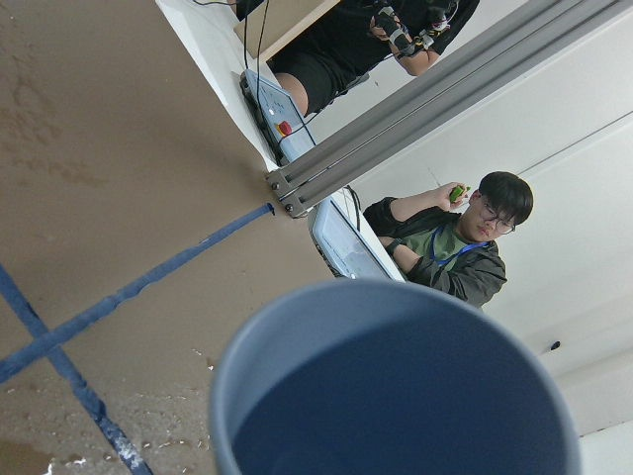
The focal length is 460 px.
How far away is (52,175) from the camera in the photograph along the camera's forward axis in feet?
1.007

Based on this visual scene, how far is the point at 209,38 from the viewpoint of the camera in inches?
39.08

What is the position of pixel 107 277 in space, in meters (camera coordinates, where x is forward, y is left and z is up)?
(0.302, 0.139, -0.028)

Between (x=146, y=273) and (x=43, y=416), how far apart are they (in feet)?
0.412

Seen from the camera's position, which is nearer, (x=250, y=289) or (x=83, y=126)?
(x=83, y=126)

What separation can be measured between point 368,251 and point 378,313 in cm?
92.3

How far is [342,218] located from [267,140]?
0.239m

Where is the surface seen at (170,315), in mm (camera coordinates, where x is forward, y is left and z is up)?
(334, 107, -58)

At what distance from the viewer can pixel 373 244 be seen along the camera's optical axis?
3.952 ft

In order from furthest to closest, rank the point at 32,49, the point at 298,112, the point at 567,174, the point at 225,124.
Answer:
the point at 567,174
the point at 298,112
the point at 225,124
the point at 32,49

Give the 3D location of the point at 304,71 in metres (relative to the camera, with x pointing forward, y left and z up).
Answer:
(1.390, 0.041, 0.499)

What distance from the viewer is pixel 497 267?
63.03 inches

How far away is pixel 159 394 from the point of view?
29.2cm

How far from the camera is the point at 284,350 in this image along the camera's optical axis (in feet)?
0.478

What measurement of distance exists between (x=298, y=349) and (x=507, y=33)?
1.522ft

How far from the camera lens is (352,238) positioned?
1018 millimetres

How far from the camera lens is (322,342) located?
0.499ft

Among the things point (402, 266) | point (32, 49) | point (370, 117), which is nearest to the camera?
point (32, 49)

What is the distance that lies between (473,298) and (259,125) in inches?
37.11

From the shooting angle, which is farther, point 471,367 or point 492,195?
point 492,195

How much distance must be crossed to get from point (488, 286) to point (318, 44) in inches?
38.41

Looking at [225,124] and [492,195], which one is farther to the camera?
[492,195]

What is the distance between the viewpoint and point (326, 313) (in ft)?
0.484
